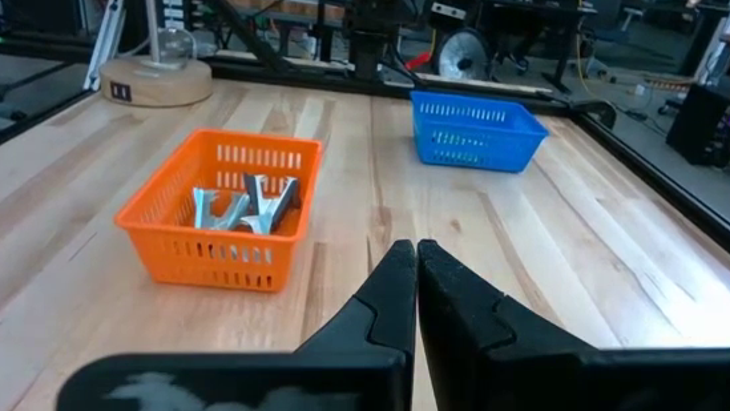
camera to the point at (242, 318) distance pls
~0.283 meters
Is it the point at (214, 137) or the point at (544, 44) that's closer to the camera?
the point at (214, 137)
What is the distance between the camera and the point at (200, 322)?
~0.277 meters
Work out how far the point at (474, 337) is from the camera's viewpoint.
~0.065 meters
